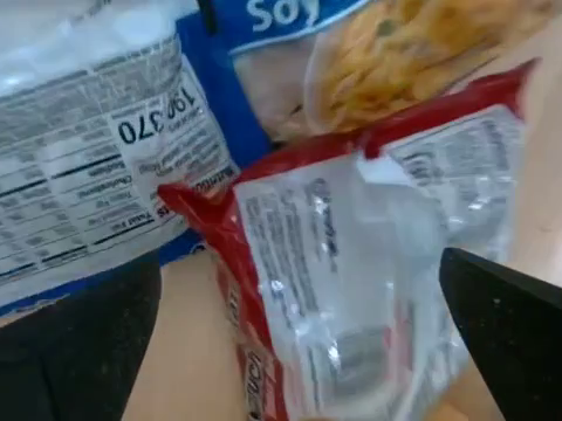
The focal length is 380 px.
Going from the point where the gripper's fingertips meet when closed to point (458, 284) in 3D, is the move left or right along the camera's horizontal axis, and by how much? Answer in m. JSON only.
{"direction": "right", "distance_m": 0.040}

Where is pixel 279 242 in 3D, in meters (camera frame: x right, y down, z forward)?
(-0.001, 0.009, 0.110)

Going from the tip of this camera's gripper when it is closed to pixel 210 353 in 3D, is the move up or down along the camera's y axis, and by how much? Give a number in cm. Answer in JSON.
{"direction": "down", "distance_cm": 4.1}

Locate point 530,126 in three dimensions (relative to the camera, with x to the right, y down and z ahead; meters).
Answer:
(0.113, -0.038, 0.175)

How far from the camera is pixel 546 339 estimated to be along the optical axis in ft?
0.241

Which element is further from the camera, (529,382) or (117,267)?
(117,267)

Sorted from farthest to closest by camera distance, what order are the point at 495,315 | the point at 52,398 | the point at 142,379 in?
the point at 142,379, the point at 495,315, the point at 52,398

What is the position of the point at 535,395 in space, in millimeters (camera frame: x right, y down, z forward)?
(50, 37, 77)

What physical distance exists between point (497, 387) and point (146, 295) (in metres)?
0.085

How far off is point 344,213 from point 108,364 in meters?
0.072

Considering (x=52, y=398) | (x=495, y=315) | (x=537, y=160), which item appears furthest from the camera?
(x=537, y=160)

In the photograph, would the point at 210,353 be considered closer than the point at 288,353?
No

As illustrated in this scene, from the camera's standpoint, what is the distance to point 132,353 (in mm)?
86

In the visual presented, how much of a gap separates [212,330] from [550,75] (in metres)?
0.185

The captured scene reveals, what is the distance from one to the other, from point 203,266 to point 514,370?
0.105 metres

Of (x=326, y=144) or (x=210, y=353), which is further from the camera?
(x=210, y=353)

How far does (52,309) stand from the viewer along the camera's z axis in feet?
0.231

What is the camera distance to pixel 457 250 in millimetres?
106

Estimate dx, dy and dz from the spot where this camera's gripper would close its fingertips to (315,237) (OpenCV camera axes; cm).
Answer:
(0.5, -1.1, 0.2)

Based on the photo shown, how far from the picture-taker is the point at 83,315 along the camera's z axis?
0.225 ft

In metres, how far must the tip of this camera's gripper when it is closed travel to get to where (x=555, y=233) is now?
0.156

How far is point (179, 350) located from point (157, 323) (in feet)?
0.050

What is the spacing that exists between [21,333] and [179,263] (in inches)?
3.33

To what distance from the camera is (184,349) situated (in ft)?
0.503

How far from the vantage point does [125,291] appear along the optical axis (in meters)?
0.083

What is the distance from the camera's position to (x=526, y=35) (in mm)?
164

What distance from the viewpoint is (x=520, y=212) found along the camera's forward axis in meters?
0.185
